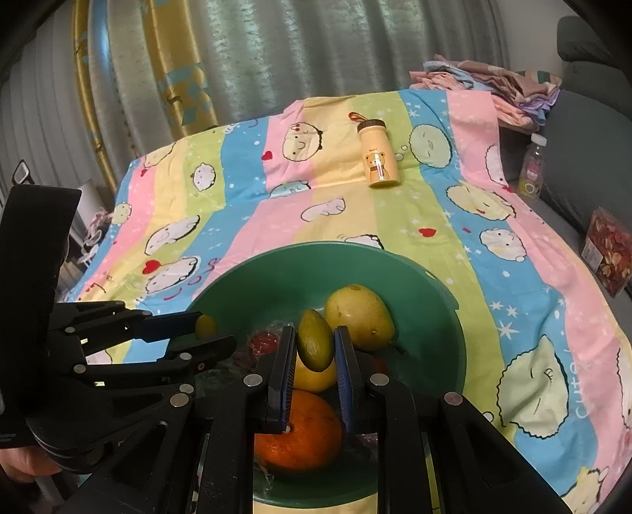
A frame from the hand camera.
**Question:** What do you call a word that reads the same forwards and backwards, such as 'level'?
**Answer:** A palindrome

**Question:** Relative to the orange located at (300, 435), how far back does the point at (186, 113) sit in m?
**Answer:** 0.70 m

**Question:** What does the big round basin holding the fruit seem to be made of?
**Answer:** Plastic

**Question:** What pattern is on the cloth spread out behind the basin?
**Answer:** It has pastel stripes in pink, yellow, green and blue, with pale cartoon characters and small red hearts.

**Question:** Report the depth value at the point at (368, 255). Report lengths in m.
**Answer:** 0.21 m

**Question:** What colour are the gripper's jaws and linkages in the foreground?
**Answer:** Mostly black

